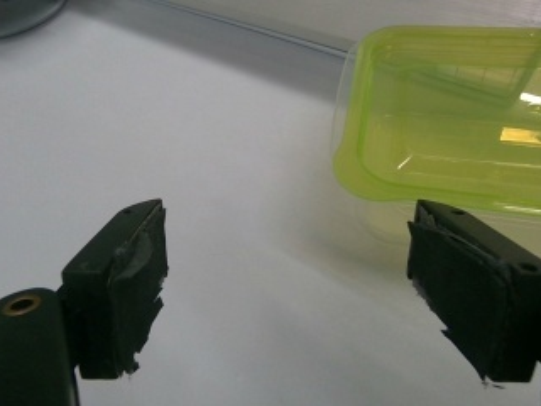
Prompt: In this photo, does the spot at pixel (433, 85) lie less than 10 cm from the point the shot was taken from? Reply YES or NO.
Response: NO.

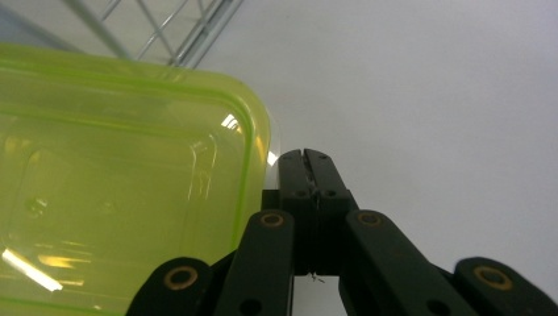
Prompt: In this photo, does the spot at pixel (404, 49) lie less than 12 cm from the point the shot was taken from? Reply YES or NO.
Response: NO.

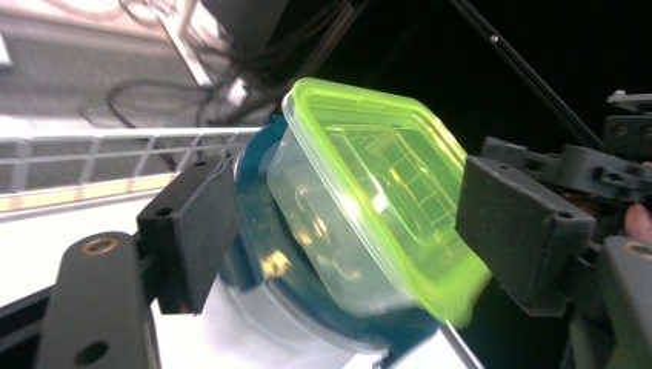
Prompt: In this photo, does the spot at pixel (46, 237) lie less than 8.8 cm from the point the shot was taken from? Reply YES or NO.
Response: NO.

